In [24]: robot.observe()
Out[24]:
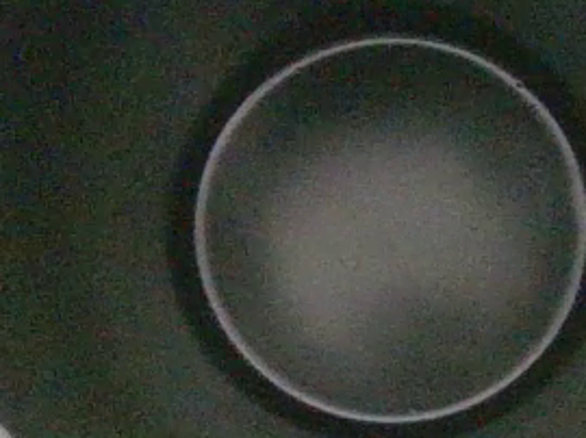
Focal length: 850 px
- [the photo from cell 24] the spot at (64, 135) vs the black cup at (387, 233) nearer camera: The spot at (64, 135)
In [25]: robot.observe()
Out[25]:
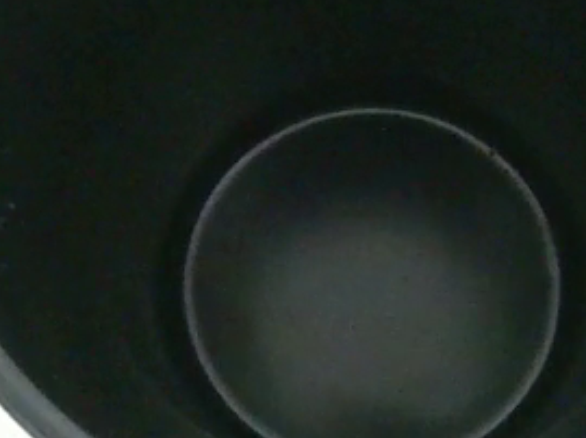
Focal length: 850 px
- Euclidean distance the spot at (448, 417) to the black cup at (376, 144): 0.043 m
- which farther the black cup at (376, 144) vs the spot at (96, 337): The black cup at (376, 144)
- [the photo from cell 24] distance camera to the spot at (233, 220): 0.126 m
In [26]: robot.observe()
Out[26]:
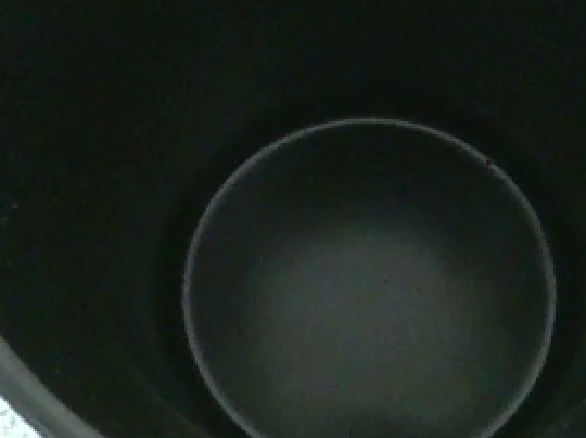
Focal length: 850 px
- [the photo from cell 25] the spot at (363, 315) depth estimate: 0.125 m
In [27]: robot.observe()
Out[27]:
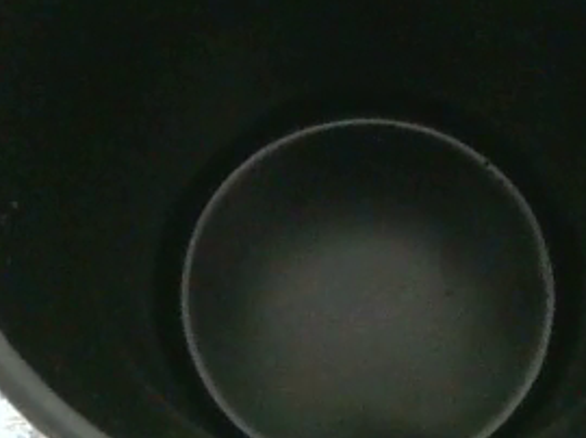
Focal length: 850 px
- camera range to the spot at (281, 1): 0.115 m
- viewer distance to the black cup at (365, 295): 0.127 m
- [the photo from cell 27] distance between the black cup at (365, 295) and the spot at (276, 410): 0.022 m
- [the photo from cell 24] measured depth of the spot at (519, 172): 0.121 m
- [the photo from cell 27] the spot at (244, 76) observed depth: 0.123 m
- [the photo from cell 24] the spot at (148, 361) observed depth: 0.101 m
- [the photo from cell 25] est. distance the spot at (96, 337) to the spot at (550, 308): 0.065 m
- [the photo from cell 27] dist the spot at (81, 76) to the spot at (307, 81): 0.038 m
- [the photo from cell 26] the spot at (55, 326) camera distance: 0.084 m
